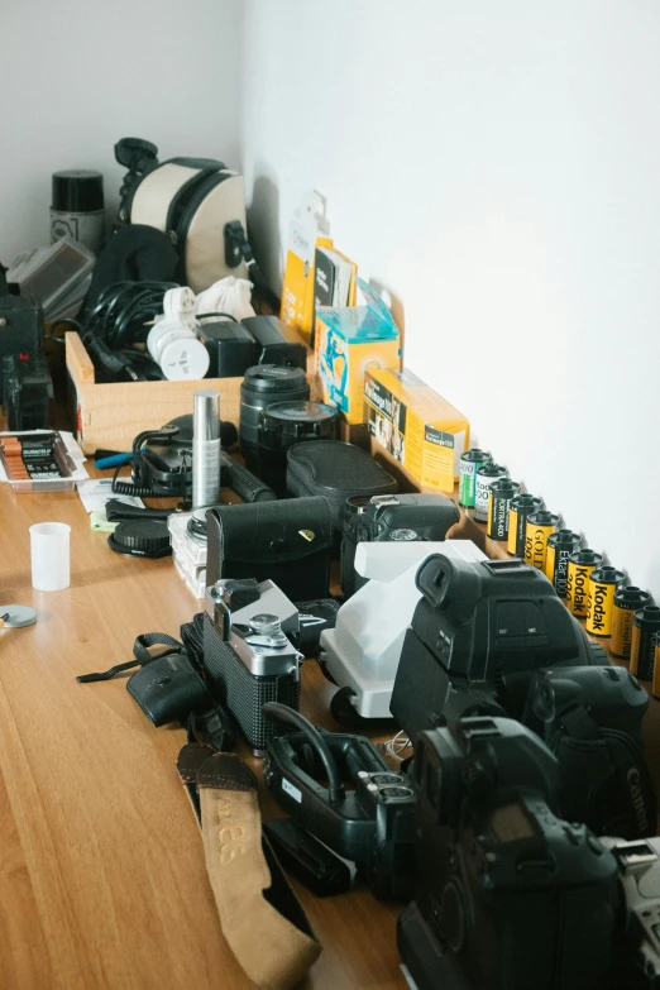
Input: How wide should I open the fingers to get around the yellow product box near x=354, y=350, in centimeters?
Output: 8.6
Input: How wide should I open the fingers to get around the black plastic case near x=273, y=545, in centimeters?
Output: 11.3
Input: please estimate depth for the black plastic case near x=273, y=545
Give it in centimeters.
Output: 152.1
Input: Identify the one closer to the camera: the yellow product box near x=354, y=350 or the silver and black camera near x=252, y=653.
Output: silver and black camera
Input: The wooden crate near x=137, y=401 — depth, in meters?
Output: 1.898
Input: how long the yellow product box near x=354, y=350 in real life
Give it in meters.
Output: 0.134
